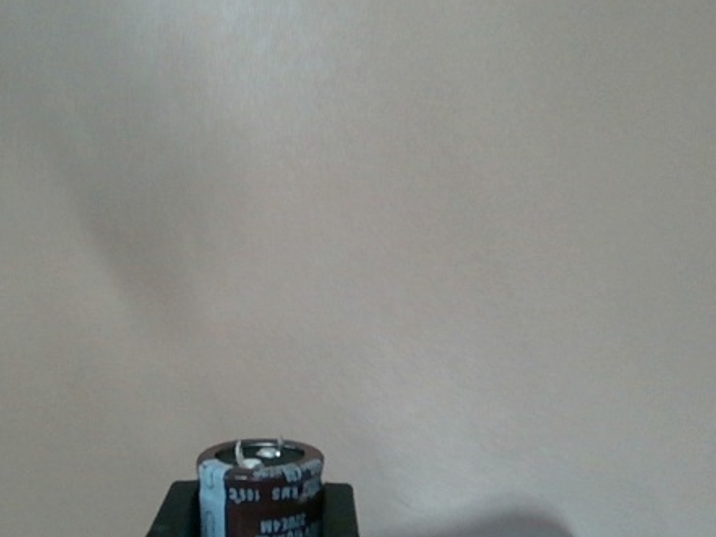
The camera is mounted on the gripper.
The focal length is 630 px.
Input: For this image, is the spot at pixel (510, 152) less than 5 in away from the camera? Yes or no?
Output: no
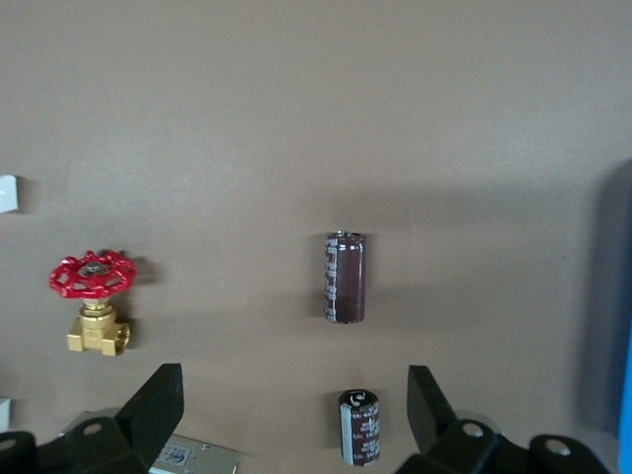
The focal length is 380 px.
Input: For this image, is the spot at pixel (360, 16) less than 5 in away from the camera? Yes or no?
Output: no
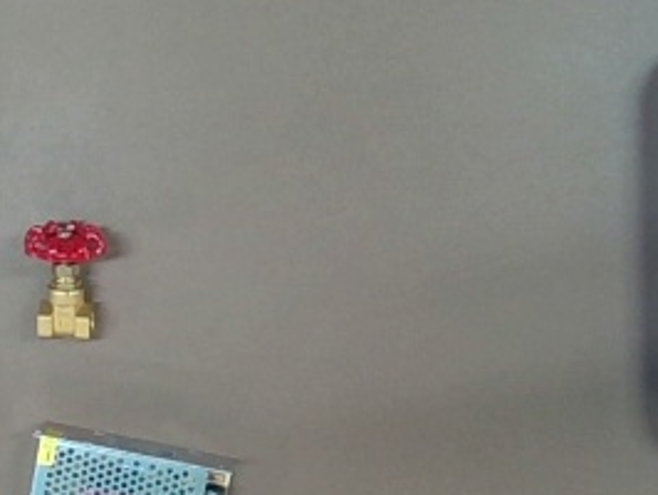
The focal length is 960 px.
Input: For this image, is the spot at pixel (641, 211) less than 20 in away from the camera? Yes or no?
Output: no
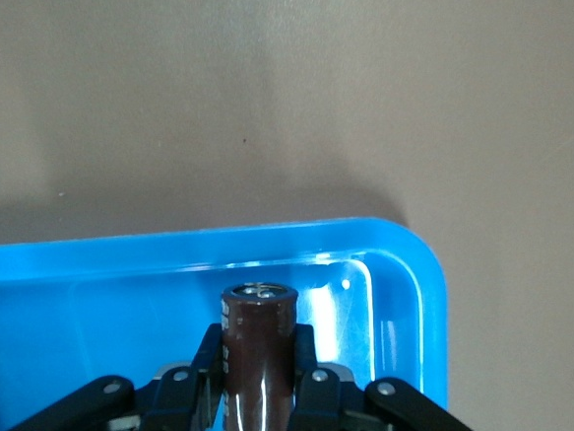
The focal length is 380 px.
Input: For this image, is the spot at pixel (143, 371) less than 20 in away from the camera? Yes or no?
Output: yes
